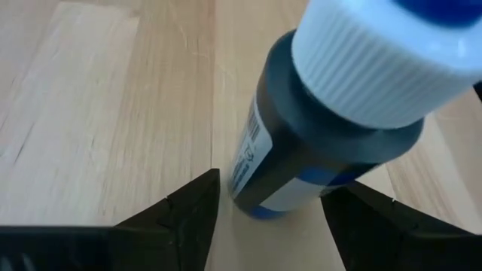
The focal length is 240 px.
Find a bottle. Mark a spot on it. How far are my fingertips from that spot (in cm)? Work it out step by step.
Where the fingertips would meet: at (265, 180), depth ≈ 11.0 cm
Bottle: at (377, 59), depth ≈ 3.3 cm
Ahead = object depth - fingertip depth = 3.3 - 11.0 = -7.7 cm
Right of the fingertips ≈ 0.8 cm
Down from the fingertips ≈ -3.0 cm
Straight-line distance = sqrt(ahead^2 + right^2 + down^2) = sqrt((-7.7)^2 + 0.8^2 + (-3.0)^2) = 8.3 cm
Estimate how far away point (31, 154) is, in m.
0.109
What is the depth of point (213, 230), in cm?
10.6
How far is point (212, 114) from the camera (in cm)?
13.5
